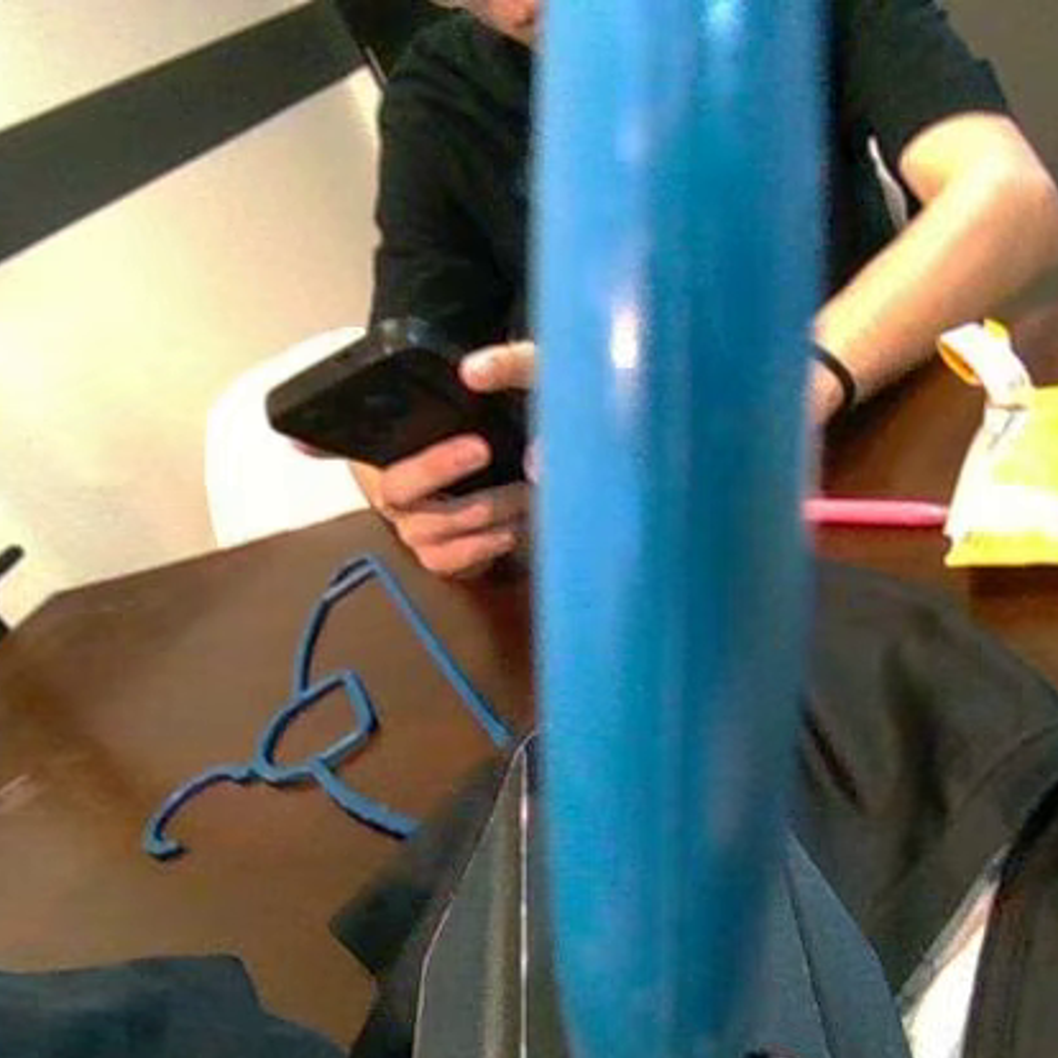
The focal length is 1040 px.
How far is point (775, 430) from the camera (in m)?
0.049
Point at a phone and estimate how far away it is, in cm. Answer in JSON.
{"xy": [384, 397], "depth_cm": 41.8}
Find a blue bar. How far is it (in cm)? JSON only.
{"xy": [678, 215], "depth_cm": 4.6}
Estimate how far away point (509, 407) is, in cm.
43.7
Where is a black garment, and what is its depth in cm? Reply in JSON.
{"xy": [451, 215], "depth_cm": 80.7}
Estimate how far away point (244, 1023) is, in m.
0.307
